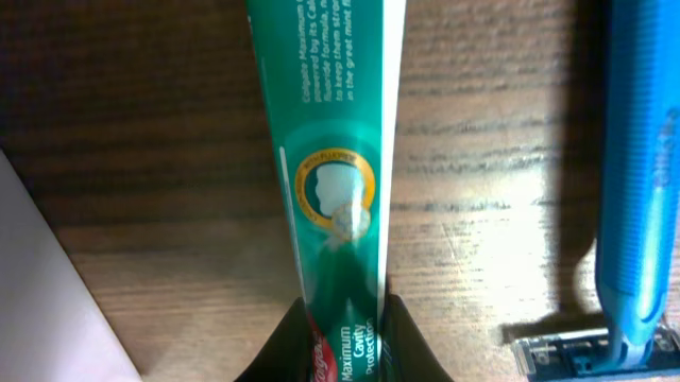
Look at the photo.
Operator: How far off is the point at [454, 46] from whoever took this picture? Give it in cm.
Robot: 7.2
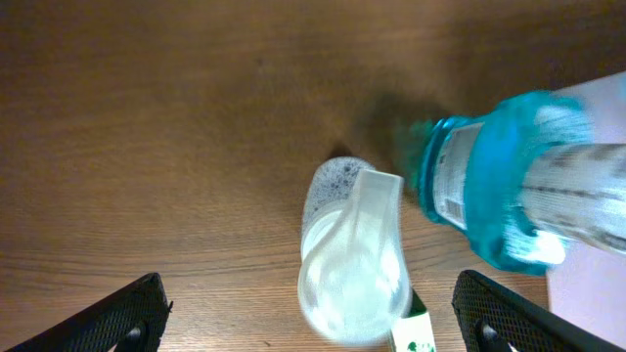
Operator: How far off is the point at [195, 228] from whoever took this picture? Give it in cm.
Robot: 27.5
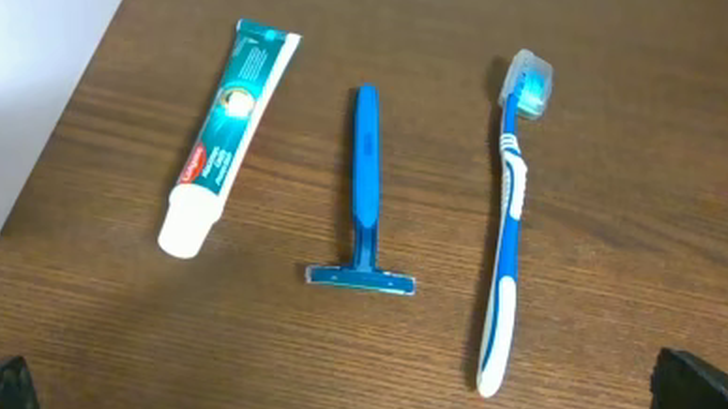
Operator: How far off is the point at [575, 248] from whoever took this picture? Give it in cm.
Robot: 27.9
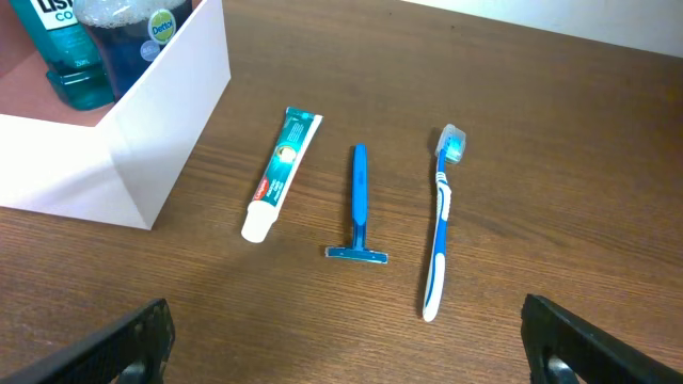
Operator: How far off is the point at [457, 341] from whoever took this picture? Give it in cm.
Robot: 21.8
